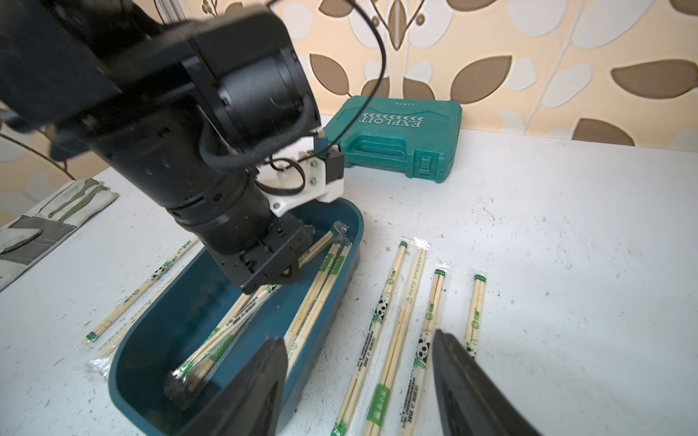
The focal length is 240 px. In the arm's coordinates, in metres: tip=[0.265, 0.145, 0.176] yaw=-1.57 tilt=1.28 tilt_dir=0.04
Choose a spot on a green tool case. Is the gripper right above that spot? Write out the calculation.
Green tool case: at (403, 135)
Where the gripper would land: (376, 428)
Gap right in the picture ≈ 0.069 m
Gap up in the picture ≈ 0.362 m
Picture right, in the arm's axes = (cos(yaw), sin(yaw)) = (cos(-1.57), sin(-1.57)) = (0.001, -1.000)
Picture up, in the arm's axes = (-sin(yaw), cos(yaw)) = (1.000, 0.001)
Move = gap right * picture right + gap up * picture up = 0.069 * (0.001, -1.000) + 0.362 * (1.000, 0.001) = (0.362, -0.069) m
Target = tip + move = (0.265, 0.145) + (0.362, -0.069) = (0.627, 0.076) m
Distance to move = sqrt(0.362^2 + (-0.069)^2) = 0.369 m
Lined up (within 0.02 m)? 0.369 >= 0.02, so no
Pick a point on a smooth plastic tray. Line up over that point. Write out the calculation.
Smooth plastic tray: at (173, 327)
Where the gripper would land: (376, 428)
Gap right in the picture ≈ -0.210 m
Gap up in the picture ≈ 0.073 m
Picture right, in the arm's axes = (cos(yaw), sin(yaw)) = (cos(-1.57), sin(-1.57)) = (0.001, -1.000)
Picture up, in the arm's axes = (-sin(yaw), cos(yaw)) = (1.000, 0.001)
Move = gap right * picture right + gap up * picture up = -0.210 * (0.001, -1.000) + 0.073 * (1.000, 0.001) = (0.073, 0.210) m
Target = tip + move = (0.265, 0.145) + (0.073, 0.210) = (0.338, 0.355) m
Distance to move = sqrt(0.073^2 + 0.210^2) = 0.222 m
Lined up before the move (within 0.02 m)? 0.222 >= 0.02, so no
